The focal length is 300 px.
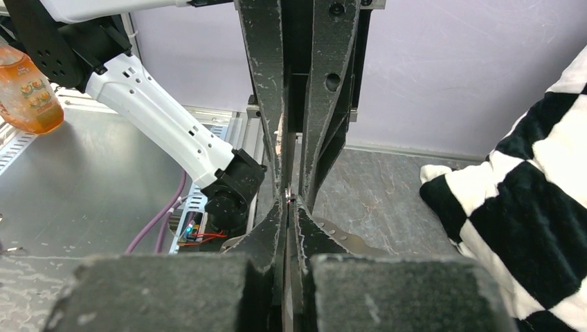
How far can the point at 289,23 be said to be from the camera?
0.152 m

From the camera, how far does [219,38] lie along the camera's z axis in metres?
0.610

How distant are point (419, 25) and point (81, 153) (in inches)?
28.17

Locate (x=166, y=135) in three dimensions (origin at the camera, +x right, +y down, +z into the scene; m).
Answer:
(-0.163, -0.041, 0.389)

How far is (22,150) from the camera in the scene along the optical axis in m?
0.579

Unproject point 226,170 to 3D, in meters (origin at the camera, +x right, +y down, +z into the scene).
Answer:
(-0.093, 0.005, 0.423)

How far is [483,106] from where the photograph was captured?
708 millimetres

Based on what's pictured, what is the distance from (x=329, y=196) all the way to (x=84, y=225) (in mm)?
437

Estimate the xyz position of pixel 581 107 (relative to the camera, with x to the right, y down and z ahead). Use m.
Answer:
(0.441, -0.091, 0.453)

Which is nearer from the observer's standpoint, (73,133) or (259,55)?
(259,55)

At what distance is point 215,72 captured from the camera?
26.25 inches

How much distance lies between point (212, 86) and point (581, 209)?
69.4 cm

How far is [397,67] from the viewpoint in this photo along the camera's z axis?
0.644 meters

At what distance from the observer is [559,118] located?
0.476 meters

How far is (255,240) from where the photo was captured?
8.9cm

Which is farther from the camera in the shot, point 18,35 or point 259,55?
point 18,35

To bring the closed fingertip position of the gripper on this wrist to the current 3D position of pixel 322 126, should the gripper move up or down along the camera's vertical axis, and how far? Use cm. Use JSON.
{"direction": "up", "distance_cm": 3.7}

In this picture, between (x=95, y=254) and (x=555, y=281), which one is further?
(x=95, y=254)

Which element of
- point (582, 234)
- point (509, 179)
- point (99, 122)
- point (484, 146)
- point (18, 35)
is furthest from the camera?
point (484, 146)

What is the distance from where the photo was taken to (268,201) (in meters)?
0.582

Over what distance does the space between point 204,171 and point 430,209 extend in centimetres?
46.0

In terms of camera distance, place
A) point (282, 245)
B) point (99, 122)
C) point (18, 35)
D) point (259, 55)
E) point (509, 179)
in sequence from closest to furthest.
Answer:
point (282, 245) < point (259, 55) < point (18, 35) < point (509, 179) < point (99, 122)

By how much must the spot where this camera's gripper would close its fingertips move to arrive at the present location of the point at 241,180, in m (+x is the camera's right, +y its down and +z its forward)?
(-0.070, 0.002, 0.280)

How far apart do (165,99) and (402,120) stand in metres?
0.567

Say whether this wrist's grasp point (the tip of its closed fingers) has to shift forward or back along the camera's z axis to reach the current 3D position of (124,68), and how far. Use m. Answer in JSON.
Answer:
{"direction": "forward", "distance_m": 0.213}

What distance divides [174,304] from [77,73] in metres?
0.396

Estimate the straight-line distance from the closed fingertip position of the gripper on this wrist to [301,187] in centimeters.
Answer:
1.3
